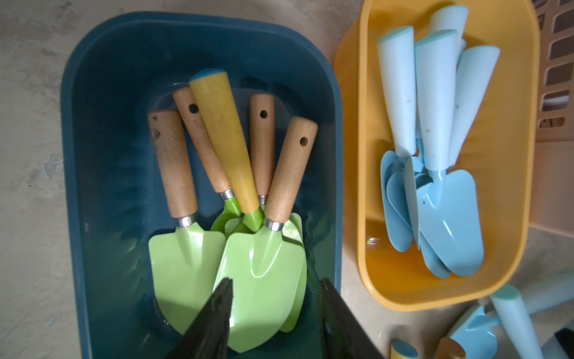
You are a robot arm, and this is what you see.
Imagine walking toward the camera from a point far beyond both objects along its line of sight. Which would you reach first, the yellow handle at (x=210, y=85) or the pale blue handle at (x=507, y=298)? -> The pale blue handle
If both were identical tools, which would look smaller to this wrist camera, the yellow handle at (x=210, y=85) or the pale blue handle at (x=507, y=298)? -> The pale blue handle
Sorting by position in the frame with the highest in the image listed first, which of the pale blue handle at (x=507, y=298) or the yellow handle at (x=210, y=85) comes first? -> The yellow handle
If objects in the photo were listed from top to bottom, which of the yellow handle at (x=210, y=85) or the pale blue handle at (x=507, y=298) would come earlier? -> The yellow handle
A vertical line sweeps across the photo from left to right. Which does it reach last, the yellow handle at (x=210, y=85) or the pale blue handle at (x=507, y=298)? -> The pale blue handle
Would you need to add to the dark blue bin at (x=140, y=55)'s x-coordinate to reach the centre's x? -> Yes
